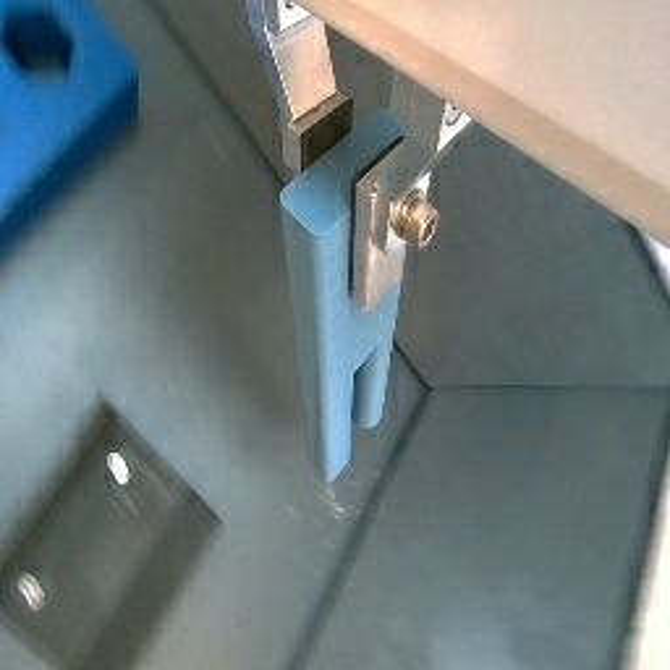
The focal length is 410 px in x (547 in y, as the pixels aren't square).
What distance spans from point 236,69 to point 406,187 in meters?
0.297

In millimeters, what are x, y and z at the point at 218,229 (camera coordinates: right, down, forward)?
(-96, -70, 360)

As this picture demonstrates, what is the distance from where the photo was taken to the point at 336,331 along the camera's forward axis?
158mm

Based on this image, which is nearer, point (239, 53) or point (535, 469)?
point (239, 53)

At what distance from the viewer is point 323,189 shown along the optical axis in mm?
131

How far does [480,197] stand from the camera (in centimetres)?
35.9

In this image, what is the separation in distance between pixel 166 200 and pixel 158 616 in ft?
0.787

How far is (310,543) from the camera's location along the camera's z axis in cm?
36.6

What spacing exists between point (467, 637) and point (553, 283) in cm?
24.3

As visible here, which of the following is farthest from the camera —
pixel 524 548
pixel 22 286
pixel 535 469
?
pixel 535 469

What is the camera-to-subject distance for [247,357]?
1.179 ft

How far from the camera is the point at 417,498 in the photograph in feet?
1.262

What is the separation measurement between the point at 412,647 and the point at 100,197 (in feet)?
1.216

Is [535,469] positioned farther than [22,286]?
Yes

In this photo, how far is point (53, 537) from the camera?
10.95 inches

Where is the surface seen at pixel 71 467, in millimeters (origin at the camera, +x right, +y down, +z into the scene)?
(-181, 70, 287)

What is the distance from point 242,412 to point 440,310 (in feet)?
0.665

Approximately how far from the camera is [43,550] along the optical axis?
275 mm

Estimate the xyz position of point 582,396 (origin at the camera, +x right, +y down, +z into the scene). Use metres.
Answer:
(0.252, 0.046, 0.400)

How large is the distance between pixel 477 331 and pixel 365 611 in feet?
0.725

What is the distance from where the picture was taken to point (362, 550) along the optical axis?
37.3cm

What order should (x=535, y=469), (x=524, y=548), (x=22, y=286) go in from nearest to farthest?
(x=22, y=286), (x=524, y=548), (x=535, y=469)

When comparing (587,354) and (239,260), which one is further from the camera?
(587,354)
